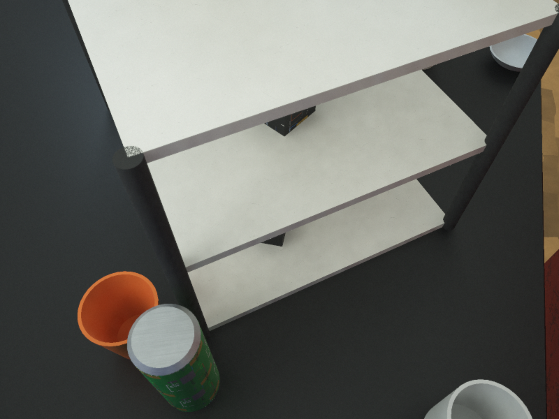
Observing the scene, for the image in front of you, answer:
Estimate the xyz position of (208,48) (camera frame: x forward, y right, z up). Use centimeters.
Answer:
(29.4, -4.5, 10.3)

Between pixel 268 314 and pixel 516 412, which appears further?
pixel 268 314

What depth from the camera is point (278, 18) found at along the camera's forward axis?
312 mm

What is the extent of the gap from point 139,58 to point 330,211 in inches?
7.50

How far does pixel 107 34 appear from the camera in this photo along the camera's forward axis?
0.994ft

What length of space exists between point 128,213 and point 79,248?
0.07 meters

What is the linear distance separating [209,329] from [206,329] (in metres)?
0.02

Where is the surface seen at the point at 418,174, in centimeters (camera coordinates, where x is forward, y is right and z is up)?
(41.0, 12.4, 3.1)

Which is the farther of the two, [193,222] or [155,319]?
[193,222]

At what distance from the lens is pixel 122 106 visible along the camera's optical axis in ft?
0.87

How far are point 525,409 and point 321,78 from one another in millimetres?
294

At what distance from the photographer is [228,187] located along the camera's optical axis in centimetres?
39.8

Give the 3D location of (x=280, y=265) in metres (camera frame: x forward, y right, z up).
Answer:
(0.504, 0.001, -0.061)

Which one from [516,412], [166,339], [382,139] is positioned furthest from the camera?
[382,139]

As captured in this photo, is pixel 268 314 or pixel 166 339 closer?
pixel 166 339

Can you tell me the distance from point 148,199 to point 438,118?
0.989 ft

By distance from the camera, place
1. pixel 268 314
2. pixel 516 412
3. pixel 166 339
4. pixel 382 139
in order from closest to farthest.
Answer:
pixel 166 339, pixel 516 412, pixel 382 139, pixel 268 314

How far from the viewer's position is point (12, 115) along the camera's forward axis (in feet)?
2.12

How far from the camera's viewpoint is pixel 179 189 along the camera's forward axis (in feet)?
1.30

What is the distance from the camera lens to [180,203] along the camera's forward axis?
1.274ft

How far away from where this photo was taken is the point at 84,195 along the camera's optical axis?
568mm

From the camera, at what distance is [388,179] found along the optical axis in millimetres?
402

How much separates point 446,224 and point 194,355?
0.34 meters
